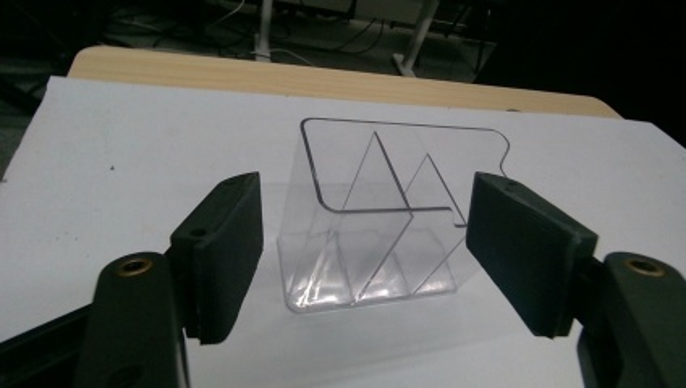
Prompt: Estimate how far from the lens the box near column 379, row 227 is. [inches]
Response: 6 inches

Prompt: What's the distance from my viewpoint to the surface at column 562, row 88? [inches]
Response: 48 inches

Prompt: How far back from the lens is the surface at column 266, row 337? [inches]
Response: 8 inches

